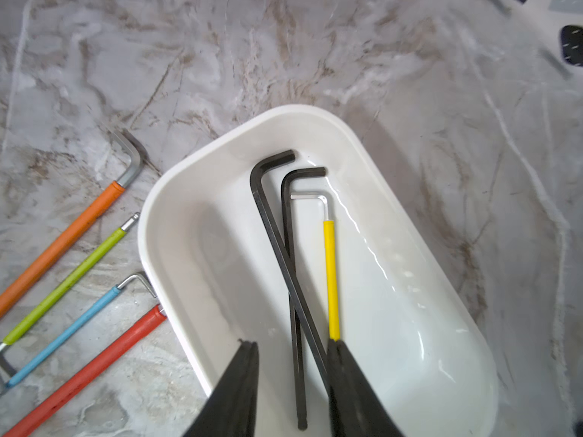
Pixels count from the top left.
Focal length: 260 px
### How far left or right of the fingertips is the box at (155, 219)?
left by 95 millimetres

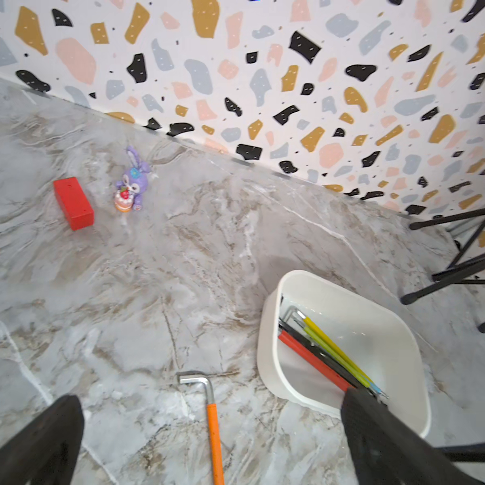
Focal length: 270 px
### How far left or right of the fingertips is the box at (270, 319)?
right by 72 millimetres

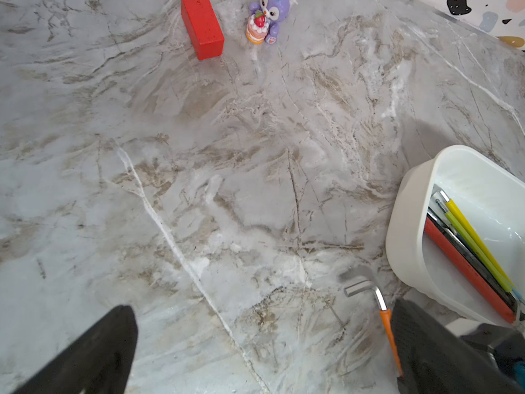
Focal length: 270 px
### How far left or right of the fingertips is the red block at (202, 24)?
left by 66 millimetres

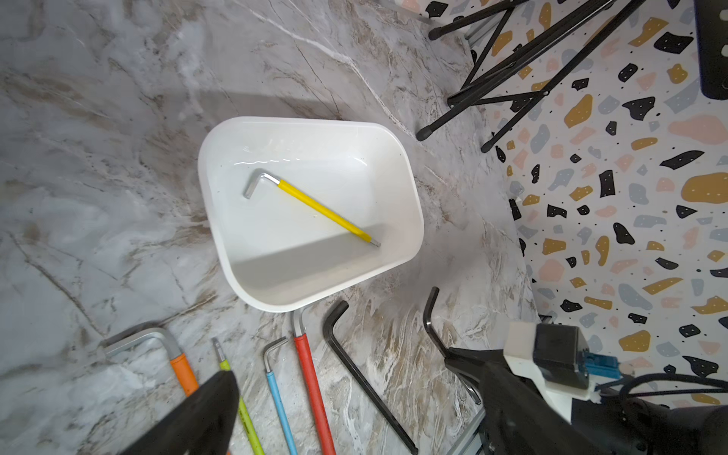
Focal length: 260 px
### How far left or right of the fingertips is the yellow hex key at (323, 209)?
left by 45 millimetres

